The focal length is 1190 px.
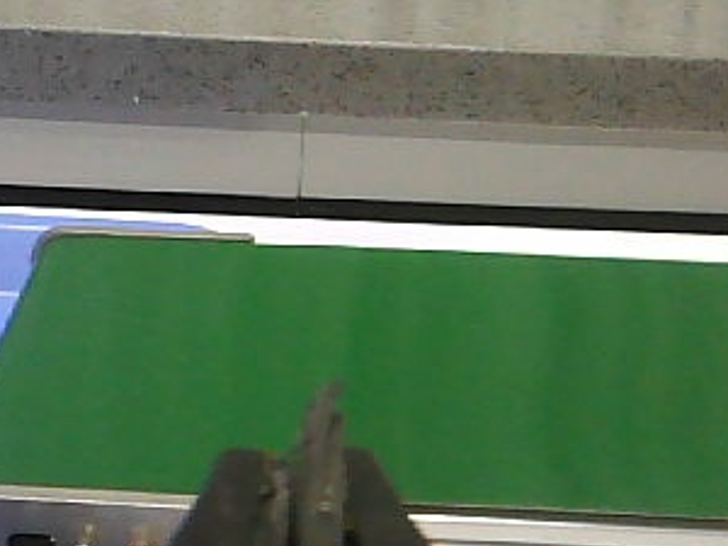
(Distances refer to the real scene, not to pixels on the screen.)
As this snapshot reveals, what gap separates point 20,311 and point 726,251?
375 mm

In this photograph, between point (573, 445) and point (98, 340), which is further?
point (98, 340)

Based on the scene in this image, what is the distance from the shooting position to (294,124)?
1.973 ft

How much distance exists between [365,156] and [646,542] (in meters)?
0.339

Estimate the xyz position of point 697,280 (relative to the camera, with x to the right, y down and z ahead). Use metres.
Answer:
(0.118, 0.002, 0.432)

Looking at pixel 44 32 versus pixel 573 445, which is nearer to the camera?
pixel 573 445

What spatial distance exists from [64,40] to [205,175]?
0.100m

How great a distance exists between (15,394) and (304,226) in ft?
0.961

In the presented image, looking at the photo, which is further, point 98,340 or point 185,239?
point 185,239

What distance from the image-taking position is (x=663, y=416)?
1.152 feet

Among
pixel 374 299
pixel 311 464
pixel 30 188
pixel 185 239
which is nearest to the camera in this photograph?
pixel 311 464

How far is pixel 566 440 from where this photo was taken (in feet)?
1.102

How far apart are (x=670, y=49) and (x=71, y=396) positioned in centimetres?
38.2

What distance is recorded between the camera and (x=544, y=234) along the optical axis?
61.7 cm

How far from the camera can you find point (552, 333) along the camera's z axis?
15.40 inches

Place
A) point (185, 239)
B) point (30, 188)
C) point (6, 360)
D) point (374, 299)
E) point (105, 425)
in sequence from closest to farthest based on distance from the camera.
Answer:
point (105, 425), point (6, 360), point (374, 299), point (185, 239), point (30, 188)

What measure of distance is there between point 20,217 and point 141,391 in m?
0.207

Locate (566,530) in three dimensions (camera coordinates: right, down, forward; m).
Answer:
(0.051, 0.065, 0.304)

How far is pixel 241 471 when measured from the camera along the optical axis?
0.111m

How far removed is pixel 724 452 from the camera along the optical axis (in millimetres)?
337

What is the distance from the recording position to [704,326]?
1.318 feet

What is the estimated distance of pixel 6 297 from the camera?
0.515 metres

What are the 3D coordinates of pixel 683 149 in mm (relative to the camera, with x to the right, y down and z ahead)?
(163, -64, 622)
